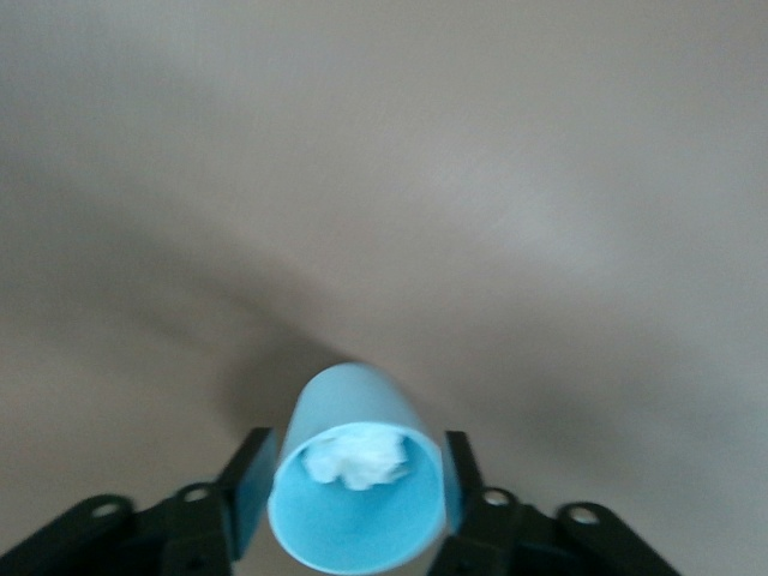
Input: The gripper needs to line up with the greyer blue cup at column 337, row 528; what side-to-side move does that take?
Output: 0.011 metres to the left.
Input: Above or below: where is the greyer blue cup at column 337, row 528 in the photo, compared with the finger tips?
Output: Below.
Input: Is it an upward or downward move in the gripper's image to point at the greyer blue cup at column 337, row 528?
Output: Down.
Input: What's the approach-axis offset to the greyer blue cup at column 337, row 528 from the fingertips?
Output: 0.027 metres.
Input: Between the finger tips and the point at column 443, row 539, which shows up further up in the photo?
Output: The finger tips.
